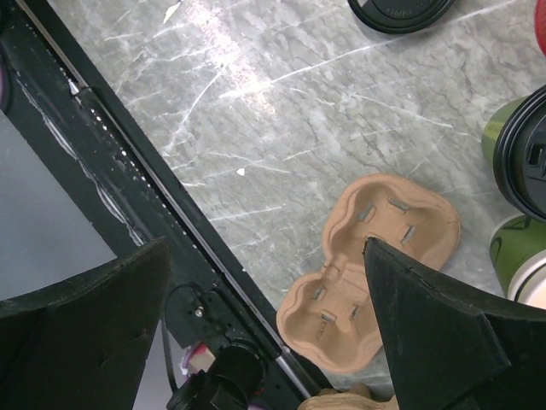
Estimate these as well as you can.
- How far is it, along the gripper's heading, from the fingertips to the brown moulded cardboard cup carrier at (327, 322), in m? Answer in JSON.
- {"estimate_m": 0.058}
- how far sideways is the black lid at (387, 16) from the tool tip
Give it in m. Answer in JSON. Count right as positive.
- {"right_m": 0.092}
- Lateral offset direction of the brown moulded cardboard cup carrier at (327, 322) relative to the TCP: left or right? Answer in JSON.
- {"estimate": "right"}
